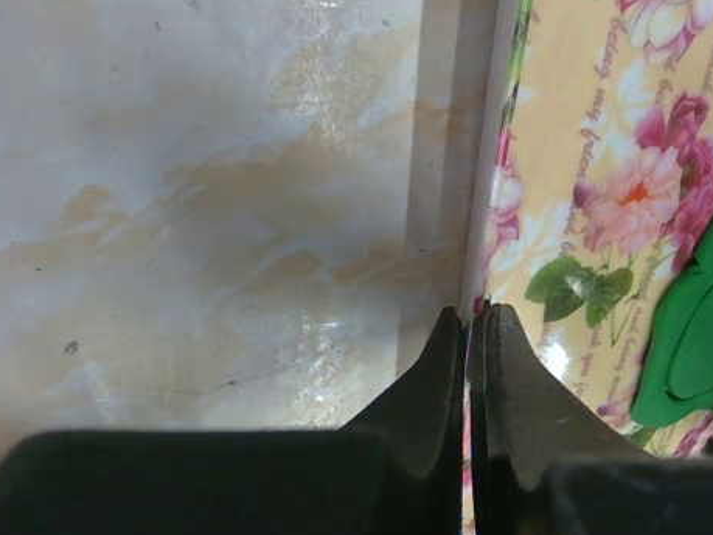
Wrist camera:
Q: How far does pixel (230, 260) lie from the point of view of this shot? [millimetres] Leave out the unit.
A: 123
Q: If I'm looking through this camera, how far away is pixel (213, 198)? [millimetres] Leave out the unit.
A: 115
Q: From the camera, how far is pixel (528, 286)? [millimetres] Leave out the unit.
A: 158
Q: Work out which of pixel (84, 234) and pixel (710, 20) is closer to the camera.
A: pixel (84, 234)
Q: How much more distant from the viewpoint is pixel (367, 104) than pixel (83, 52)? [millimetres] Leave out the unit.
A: 21
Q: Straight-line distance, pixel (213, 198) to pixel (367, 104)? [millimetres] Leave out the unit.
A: 30
